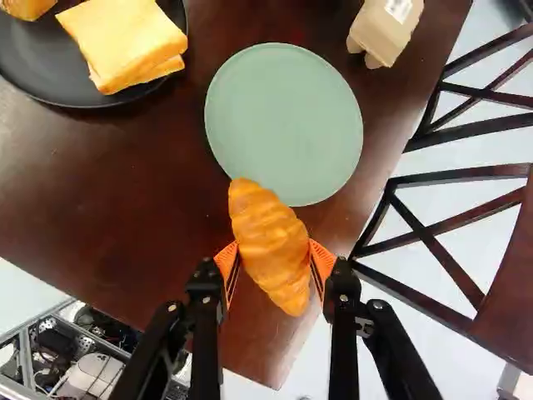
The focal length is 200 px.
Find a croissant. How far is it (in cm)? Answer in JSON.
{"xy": [262, 222], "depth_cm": 16.7}
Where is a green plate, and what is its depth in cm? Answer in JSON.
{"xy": [282, 117], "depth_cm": 31.5}
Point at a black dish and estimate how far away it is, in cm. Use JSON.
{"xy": [78, 98], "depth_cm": 24.4}
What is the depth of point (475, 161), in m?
1.466
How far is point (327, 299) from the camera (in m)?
0.131
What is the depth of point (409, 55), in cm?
39.3
